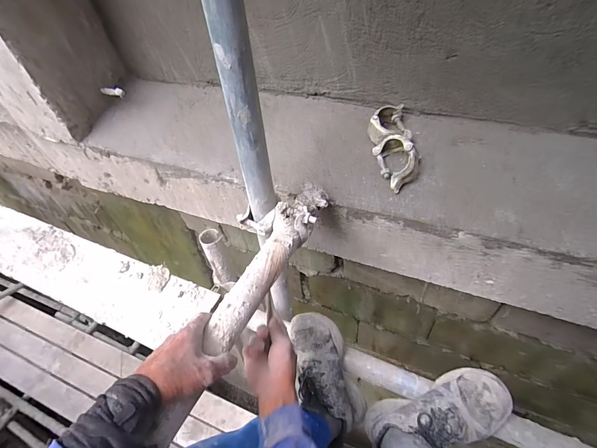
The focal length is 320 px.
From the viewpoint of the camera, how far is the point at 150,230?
1283mm

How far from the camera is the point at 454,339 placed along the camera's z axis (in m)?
0.973

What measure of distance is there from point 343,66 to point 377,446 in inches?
29.04

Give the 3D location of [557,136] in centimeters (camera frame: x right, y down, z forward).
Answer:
(47.8, -16.1, 59.8)

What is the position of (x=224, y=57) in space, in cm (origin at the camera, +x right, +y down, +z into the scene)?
(-9.1, -20.2, 39.5)

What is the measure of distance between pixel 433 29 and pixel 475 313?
658 mm

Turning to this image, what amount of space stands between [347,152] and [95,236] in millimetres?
1497

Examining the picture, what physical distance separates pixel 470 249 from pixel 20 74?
1.053m

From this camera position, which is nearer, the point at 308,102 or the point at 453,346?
the point at 308,102

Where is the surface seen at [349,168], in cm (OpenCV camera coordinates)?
(10.4, -11.5, 66.5)

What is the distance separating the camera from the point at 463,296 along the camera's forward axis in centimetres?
78.6

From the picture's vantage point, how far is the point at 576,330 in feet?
2.302

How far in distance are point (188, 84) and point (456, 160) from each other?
702mm

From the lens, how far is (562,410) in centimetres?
96.8

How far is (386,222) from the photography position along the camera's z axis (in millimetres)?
627

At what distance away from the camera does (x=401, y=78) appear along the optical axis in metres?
0.649

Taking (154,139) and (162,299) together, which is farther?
(154,139)

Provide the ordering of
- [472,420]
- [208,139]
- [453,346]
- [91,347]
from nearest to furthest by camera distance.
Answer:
[472,420]
[208,139]
[453,346]
[91,347]

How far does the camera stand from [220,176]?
0.748 metres

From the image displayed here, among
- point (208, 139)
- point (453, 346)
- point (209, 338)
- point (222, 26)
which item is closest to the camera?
point (222, 26)

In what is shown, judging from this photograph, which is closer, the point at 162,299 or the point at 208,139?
the point at 162,299

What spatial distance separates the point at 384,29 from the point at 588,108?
0.381 meters

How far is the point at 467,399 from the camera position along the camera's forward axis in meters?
0.562
